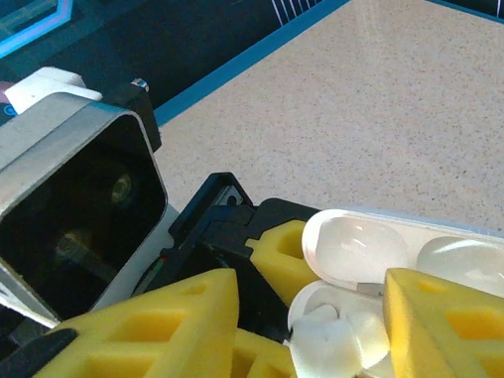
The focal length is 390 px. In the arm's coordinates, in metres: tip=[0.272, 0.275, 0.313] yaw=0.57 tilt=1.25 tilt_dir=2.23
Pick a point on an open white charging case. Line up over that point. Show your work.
Open white charging case: pixel (433, 265)
Spot straight below the gripper: (325, 311)
Offset right in the picture ≈ 0.030 m
Offset up in the picture ≈ 0.004 m
Picture right, in the arm's axes = (cos(yaw), sin(yaw)) = (cos(0.57), sin(0.57)) = (0.842, 0.540)
Picture up, in the arm's axes = (-sin(yaw), cos(yaw)) = (-0.540, 0.842)
Move = offset right * picture right + offset up * picture up = 0.030 * (0.842, 0.540) + 0.004 * (-0.540, 0.842) = (0.023, 0.020) m
Target = tip + move = (0.272, 0.275) + (0.023, 0.020) = (0.295, 0.295) m
Length of the move = sqrt(0.023^2 + 0.020^2) = 0.030 m
Lined up before the move (within 0.02 m)? 0.030 >= 0.02, so no
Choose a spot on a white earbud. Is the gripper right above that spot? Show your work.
White earbud: pixel (328, 337)
Spot straight below the gripper: (325, 311)
Offset right in the picture ≈ 0.004 m
Offset up in the picture ≈ -0.011 m
Picture right, in the arm's axes = (cos(yaw), sin(yaw)) = (cos(0.57), sin(0.57)) = (0.842, 0.540)
Picture up, in the arm's axes = (-sin(yaw), cos(yaw)) = (-0.540, 0.842)
Move = offset right * picture right + offset up * picture up = 0.004 * (0.842, 0.540) + (-0.011) * (-0.540, 0.842) = (0.009, -0.007) m
Target = tip + move = (0.272, 0.275) + (0.009, -0.007) = (0.281, 0.268) m
Length of the move = sqrt(0.009^2 + (-0.007)^2) = 0.011 m
Lined up (within 0.02 m)? 0.011 < 0.02, so yes
